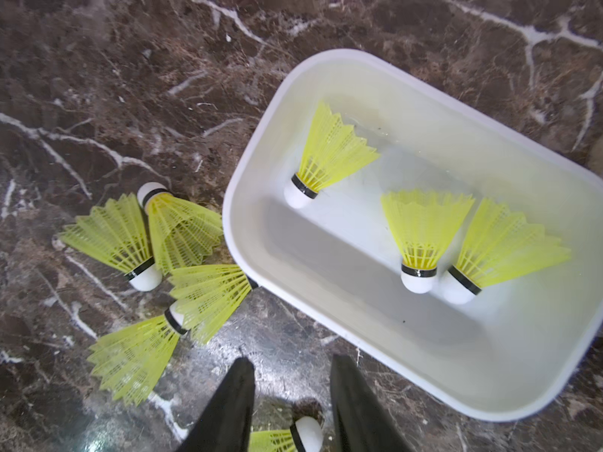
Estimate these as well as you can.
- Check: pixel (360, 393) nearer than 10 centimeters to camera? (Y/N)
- Y
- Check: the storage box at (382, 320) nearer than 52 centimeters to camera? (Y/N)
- Y
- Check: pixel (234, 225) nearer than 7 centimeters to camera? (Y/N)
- N
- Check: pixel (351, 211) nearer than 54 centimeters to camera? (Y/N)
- Y
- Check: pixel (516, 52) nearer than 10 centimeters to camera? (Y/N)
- N
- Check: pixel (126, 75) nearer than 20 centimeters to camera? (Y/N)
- N
